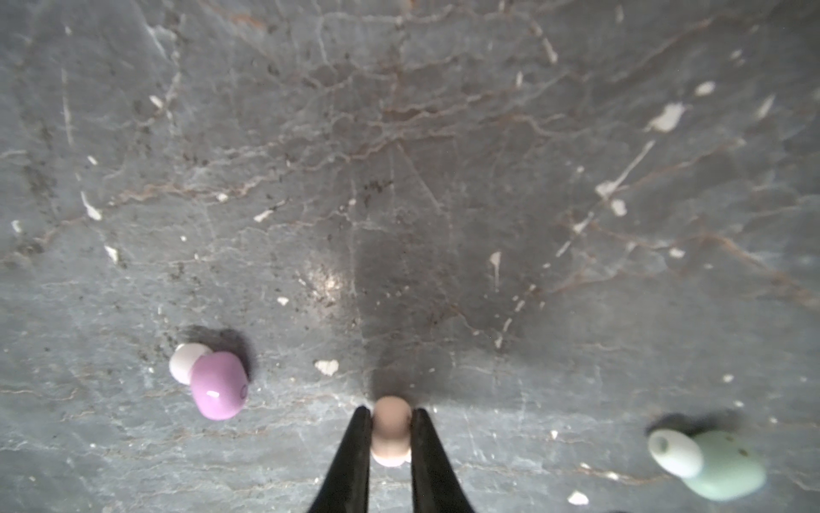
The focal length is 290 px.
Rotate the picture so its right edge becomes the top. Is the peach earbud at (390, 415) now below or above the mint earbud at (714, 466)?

Below.

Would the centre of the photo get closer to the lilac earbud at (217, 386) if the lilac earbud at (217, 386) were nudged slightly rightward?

Yes.

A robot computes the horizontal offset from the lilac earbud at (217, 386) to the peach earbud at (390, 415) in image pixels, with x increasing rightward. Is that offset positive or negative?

Positive.

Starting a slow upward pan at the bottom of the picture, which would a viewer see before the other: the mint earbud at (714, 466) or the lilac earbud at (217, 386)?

The mint earbud.

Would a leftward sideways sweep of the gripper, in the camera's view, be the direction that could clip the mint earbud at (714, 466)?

No.

